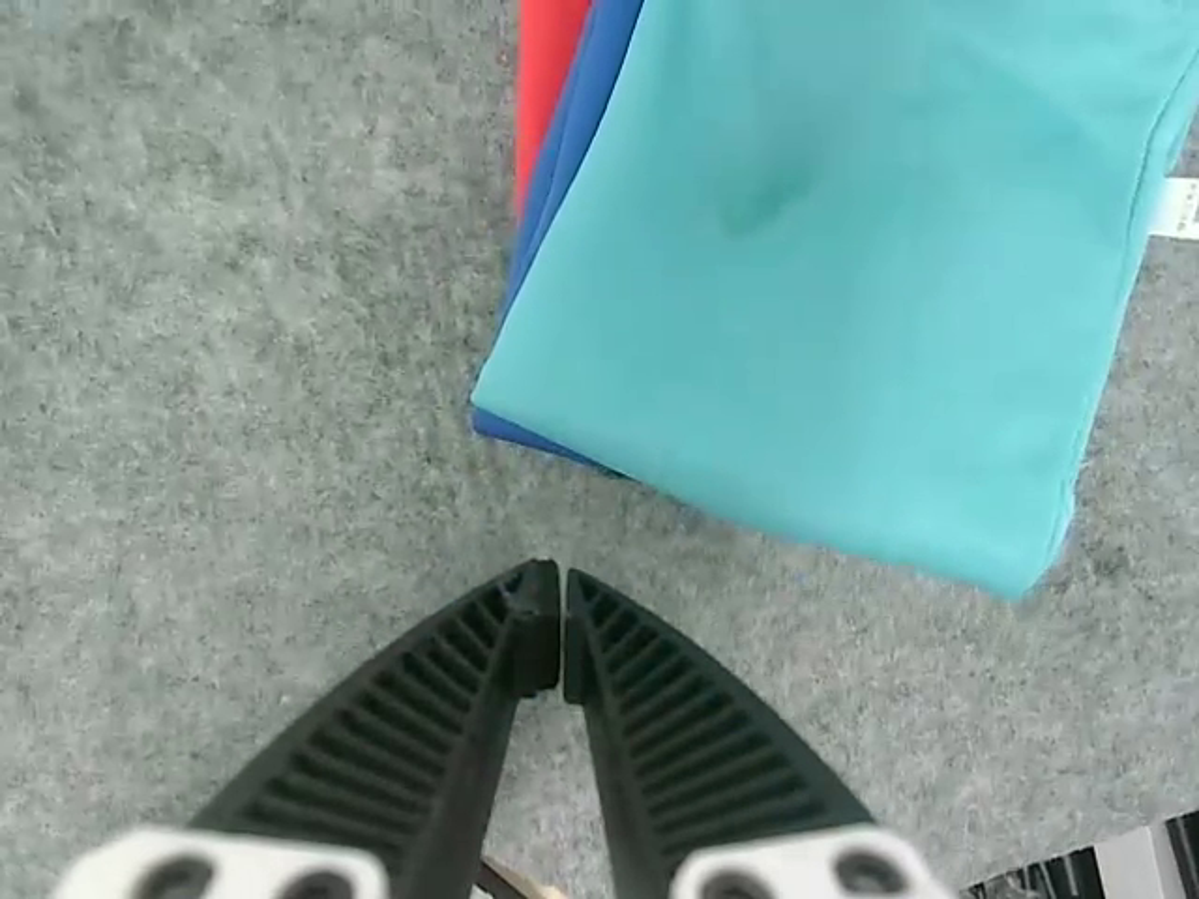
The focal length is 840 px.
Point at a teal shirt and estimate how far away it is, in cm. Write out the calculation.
Pixel: (842, 283)
Edge pixels: (519, 141), (1125, 305)
Size in the image = sqrt((1125 - 519)^2 + (305 - 141)^2) = 628 px
Actual size: about 16.0 cm
Depth = focal length * actual size / size in the image = 840 * 16.0 / 628 = 21.4 cm
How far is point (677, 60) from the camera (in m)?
0.208
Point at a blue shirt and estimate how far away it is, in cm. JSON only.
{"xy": [564, 167], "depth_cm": 21.9}
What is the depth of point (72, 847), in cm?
26.5
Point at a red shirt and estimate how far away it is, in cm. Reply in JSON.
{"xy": [549, 75], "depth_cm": 23.7}
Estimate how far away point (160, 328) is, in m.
0.252
